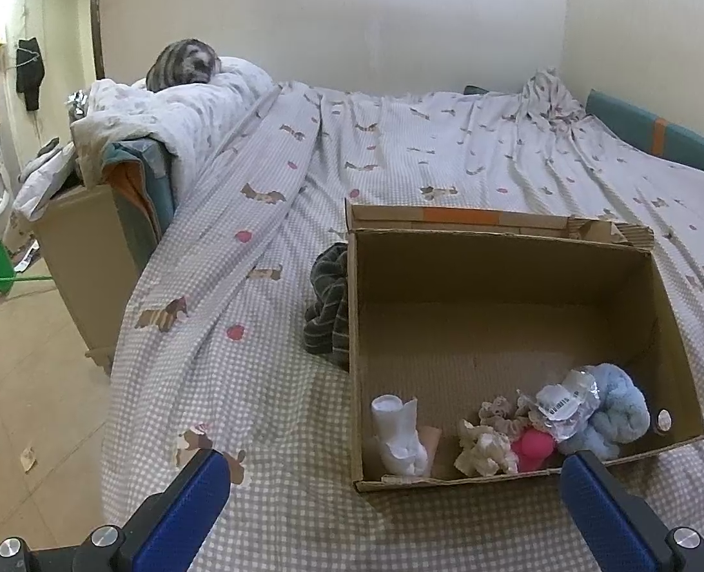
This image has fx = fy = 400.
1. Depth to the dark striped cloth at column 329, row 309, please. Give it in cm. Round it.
40cm
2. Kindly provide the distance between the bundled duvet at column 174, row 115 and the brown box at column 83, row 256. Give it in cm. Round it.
41cm
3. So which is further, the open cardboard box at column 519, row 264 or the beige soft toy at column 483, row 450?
the open cardboard box
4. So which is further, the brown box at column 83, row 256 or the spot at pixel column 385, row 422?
the brown box at column 83, row 256
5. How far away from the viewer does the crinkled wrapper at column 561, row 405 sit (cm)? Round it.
27cm
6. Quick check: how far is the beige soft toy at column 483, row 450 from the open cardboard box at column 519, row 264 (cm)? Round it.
17cm
